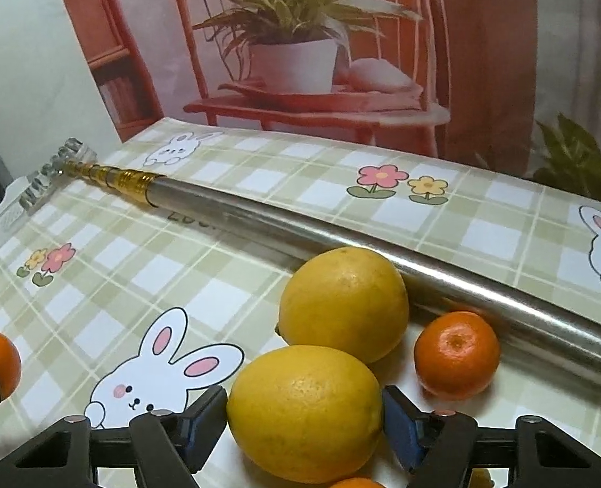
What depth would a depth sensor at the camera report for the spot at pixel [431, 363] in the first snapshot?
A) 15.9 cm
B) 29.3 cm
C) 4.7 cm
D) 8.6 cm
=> A)
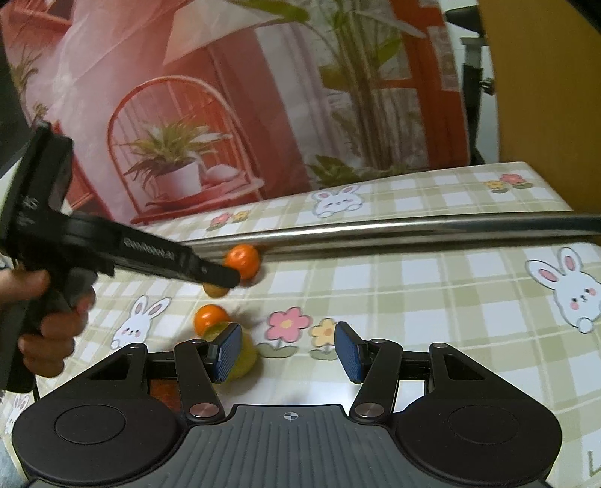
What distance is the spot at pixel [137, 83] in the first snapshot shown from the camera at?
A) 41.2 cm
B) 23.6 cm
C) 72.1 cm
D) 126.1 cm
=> C)
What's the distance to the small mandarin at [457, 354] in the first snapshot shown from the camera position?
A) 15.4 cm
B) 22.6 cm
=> A)
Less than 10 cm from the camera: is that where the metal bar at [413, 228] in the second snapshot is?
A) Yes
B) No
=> B)
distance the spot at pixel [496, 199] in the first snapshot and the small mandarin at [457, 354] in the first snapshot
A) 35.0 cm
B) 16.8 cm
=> B)
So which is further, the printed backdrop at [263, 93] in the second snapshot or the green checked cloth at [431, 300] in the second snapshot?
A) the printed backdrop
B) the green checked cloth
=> A)
